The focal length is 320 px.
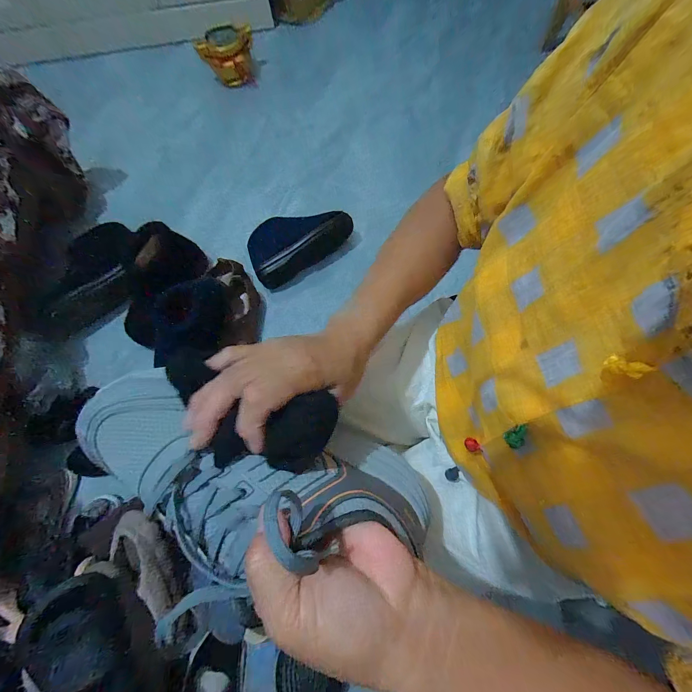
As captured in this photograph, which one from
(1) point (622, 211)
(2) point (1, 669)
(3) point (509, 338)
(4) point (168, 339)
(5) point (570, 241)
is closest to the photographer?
(1) point (622, 211)

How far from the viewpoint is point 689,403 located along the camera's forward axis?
14.7 centimetres

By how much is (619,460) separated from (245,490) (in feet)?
0.710

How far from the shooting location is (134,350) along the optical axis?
0.819m

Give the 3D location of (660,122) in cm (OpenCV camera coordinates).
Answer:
(15.4, -11.0, 15.5)

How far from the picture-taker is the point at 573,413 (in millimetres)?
195

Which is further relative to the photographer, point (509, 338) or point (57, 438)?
point (57, 438)

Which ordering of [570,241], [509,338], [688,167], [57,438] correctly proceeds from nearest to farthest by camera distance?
[688,167] → [570,241] → [509,338] → [57,438]

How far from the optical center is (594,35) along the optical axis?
0.195 metres

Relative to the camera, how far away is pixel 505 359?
0.245 meters

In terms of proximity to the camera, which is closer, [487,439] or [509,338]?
[509,338]

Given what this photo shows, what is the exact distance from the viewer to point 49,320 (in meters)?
0.727

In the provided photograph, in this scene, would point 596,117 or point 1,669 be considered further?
point 1,669

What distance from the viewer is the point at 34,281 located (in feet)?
2.348

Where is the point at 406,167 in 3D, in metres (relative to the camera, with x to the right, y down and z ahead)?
(0.218, -0.641, 1.130)

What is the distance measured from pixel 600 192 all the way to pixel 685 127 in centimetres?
3.8

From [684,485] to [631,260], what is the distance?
114mm

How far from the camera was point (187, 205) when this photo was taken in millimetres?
1296

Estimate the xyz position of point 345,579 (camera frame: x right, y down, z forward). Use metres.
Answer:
(0.000, 0.118, 0.159)

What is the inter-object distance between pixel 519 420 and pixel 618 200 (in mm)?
147

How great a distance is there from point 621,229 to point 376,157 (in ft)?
3.509

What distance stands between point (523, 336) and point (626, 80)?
152 mm

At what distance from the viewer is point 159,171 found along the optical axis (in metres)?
1.185
